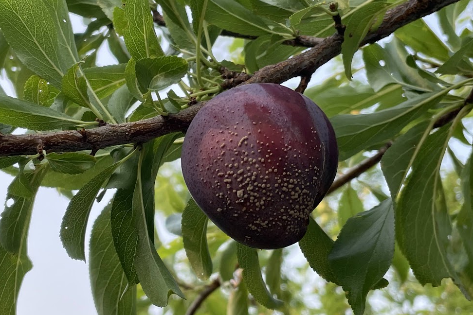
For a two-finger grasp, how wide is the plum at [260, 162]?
5.0 cm

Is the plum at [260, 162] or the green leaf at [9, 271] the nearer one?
the plum

